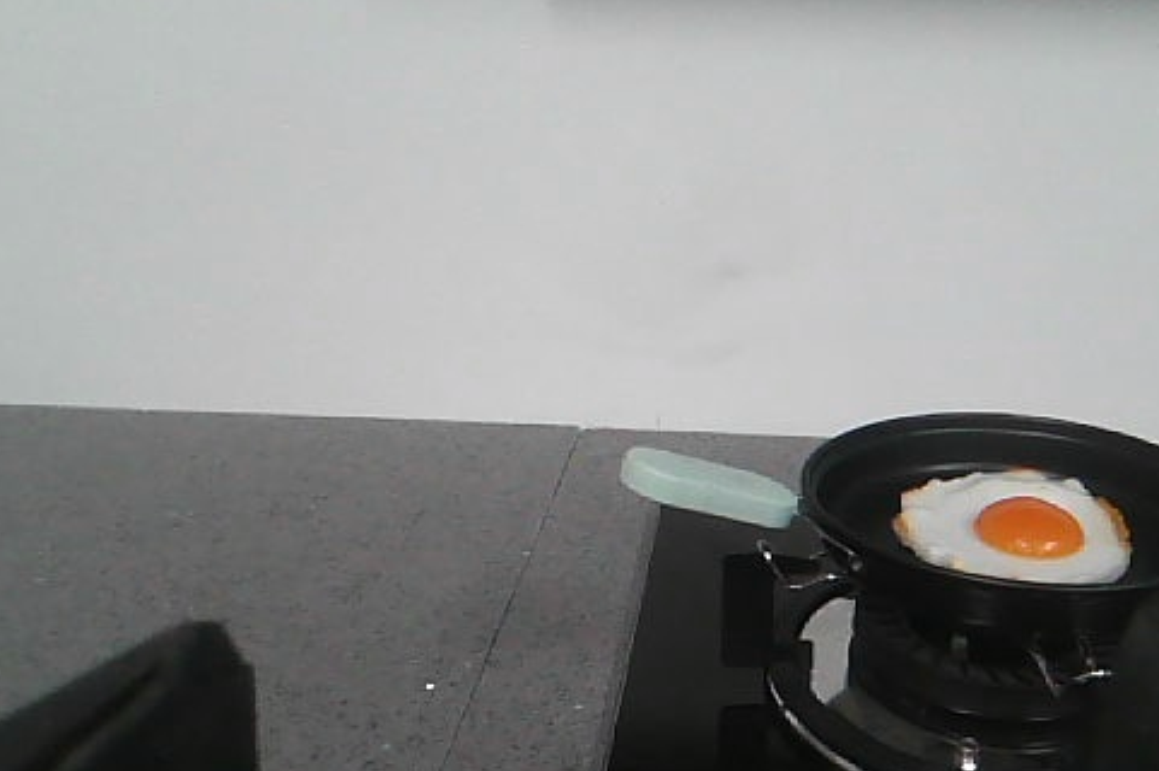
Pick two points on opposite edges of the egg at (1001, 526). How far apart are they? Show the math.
Physical size ≈ 9.2 cm
Opposite edges: (895, 526), (1126, 526)
Size in the image = 1126 - 895 = 231 px
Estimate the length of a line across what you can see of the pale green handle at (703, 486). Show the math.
Physical size ≈ 6.2 cm
Opposite edges: (623, 468), (797, 508)
Size in the image = √((797 - 623)² + (508 - 468)²) = 179 px
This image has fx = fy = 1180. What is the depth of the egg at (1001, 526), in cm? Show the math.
Depth = focal length × physical size / size in the image = 1180 × 9.2 / 231 = 47.0 cm
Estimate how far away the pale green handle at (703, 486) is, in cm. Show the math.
Depth = focal length × physical size / size in the image = 1180 × 6.2 / 179 = 40.9 cm
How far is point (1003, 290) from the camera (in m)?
0.701
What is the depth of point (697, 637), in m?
0.523
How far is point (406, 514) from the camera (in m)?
0.632
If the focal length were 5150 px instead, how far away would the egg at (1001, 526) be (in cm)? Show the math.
Depth = focal length × physical size / size in the image = 5150 × 9.2 / 231 = 205.1 cm
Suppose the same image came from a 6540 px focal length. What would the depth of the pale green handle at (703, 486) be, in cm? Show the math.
Depth = focal length × physical size / size in the image = 6540 × 6.2 / 179 = 226.5 cm
